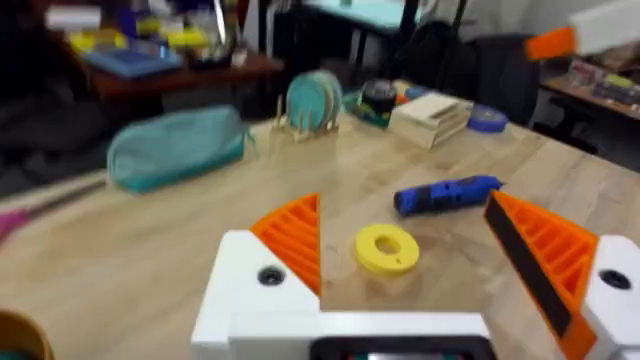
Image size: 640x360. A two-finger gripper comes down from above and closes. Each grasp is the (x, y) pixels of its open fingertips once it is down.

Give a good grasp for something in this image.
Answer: [[349, 239], [383, 251]]

